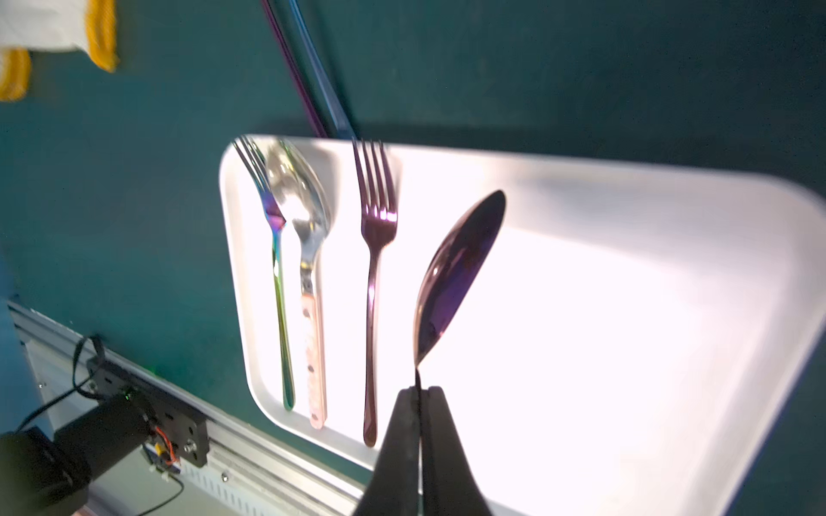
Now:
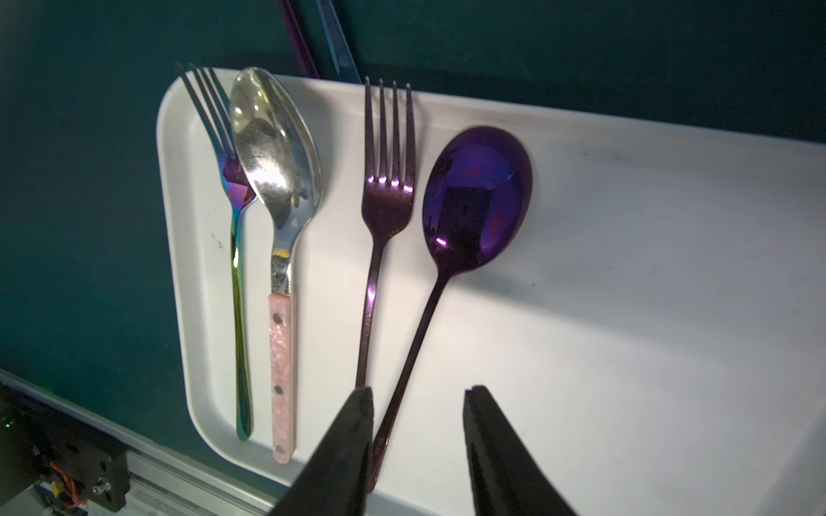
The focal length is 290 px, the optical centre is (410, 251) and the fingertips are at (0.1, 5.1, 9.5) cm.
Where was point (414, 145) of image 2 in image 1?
[392, 184]
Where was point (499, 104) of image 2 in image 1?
[450, 150]
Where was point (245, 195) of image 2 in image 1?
[281, 224]
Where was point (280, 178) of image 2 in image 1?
[303, 210]
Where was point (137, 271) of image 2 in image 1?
[209, 280]
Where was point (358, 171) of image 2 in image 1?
[356, 202]
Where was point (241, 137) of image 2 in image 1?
[275, 185]
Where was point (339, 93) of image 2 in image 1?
[336, 147]
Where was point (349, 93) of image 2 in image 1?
[343, 147]
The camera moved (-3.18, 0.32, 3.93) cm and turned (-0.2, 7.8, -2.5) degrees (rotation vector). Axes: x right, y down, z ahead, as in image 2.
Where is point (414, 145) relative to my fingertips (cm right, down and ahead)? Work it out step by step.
Same point in image 1: (392, 184)
Lens distortion: small
Corrected for the turn = (392, 184) rotated by (0.2, -7.8, 2.5) degrees = (355, 180)
Parallax in x = 355 - 414 = -59 px
Pixels from centre = 355 - 410 = -55 px
Depth = (focal length × move right - pixels from centre × move ahead) / parallax = (290 × (-3.18) - (-55) × 3.93) / (-59) = (-922.2 - (-216.15)) / (-59) = -706.05 / (-59) = 12.0 cm
Right of the camera ≈ 0.1 cm
Down from the camera ≈ -4.1 cm
Offset = (right, down, depth) - fingertips = (0.1, -4.1, 12.0) - (0.1, 5.1, 9.5) = (0.0, -9.2, 2.5) cm
Would closing now pinch that exact spot? no
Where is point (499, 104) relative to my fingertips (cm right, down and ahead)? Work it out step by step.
Same point in image 1: (450, 150)
Lens distortion: small
Corrected for the turn = (450, 150) rotated by (0.2, -7.8, 2.5) degrees = (415, 151)
Parallax in x = 415 - 499 = -84 px
Pixels from centre = 415 - 410 = 5 px
Depth = (focal length × move right - pixels from centre × move ahead) / parallax = (290 × (-3.18) - 5 × 3.93) / (-84) = (-922.2 - 19.65) / (-84) = -941.85 / (-84) = 11.2 cm
Right of the camera ≈ 3.4 cm
Down from the camera ≈ -5.3 cm
Offset = (right, down, depth) - fingertips = (3.4, -5.3, 11.2) - (0.1, 5.1, 9.5) = (3.3, -10.4, 1.7) cm
Would closing now pinch that exact spot? no
